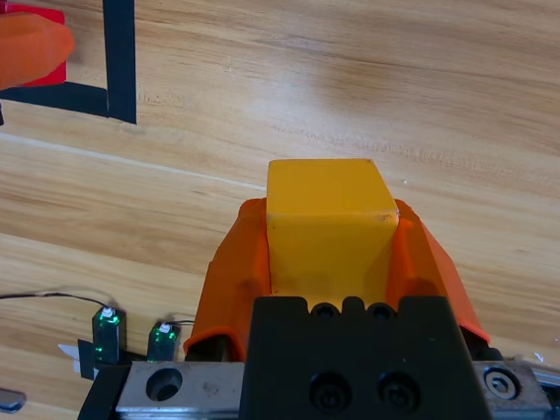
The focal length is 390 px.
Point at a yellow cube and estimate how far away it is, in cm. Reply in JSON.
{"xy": [332, 208], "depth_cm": 12.1}
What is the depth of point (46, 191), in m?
0.296
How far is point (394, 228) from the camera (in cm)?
12.0
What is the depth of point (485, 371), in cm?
7.7
